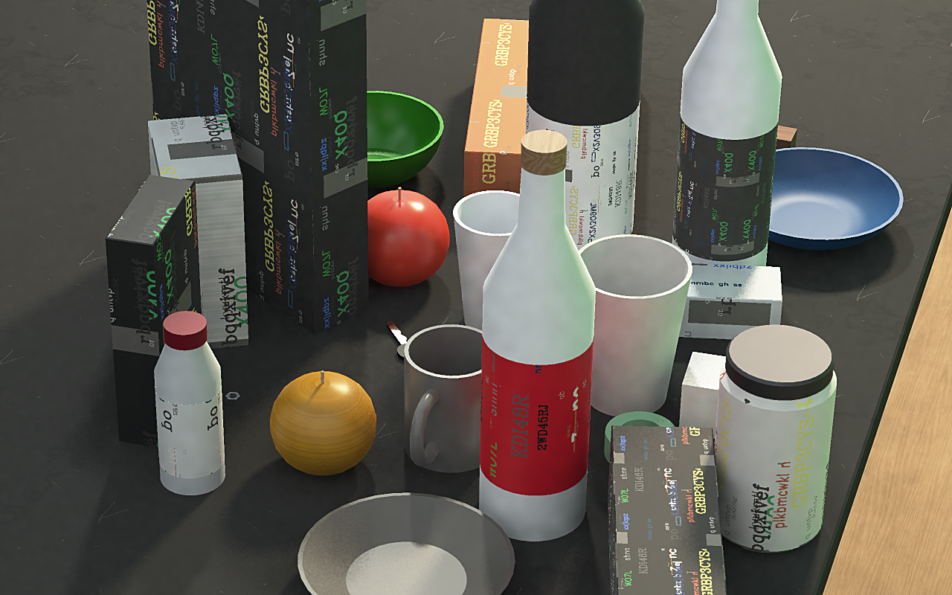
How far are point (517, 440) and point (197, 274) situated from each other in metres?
0.298

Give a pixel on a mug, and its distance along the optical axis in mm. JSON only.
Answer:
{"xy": [443, 398], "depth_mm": 1977}

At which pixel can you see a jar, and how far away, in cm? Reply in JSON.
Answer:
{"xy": [773, 436], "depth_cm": 187.8}

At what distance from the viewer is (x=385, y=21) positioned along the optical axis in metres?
2.598

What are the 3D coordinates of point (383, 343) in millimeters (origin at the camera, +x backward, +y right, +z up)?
(-2151, -72, -35)

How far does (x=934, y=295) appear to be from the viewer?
3650 mm

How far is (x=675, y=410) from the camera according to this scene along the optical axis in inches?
81.98

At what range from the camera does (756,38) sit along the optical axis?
210.1 centimetres

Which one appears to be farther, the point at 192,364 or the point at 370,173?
the point at 370,173

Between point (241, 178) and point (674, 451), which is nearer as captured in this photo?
point (674, 451)

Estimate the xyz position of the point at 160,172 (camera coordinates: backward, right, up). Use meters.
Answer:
(-2.061, -0.234, 0.092)

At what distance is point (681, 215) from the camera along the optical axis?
2.183 m

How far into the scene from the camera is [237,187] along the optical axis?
2066 millimetres

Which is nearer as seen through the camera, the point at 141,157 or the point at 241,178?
the point at 241,178

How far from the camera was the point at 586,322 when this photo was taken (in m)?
1.866

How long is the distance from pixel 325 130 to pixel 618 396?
294 mm

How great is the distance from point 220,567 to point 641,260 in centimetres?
40.1

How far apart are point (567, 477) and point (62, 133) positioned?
700mm

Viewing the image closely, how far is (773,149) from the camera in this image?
215.1 cm
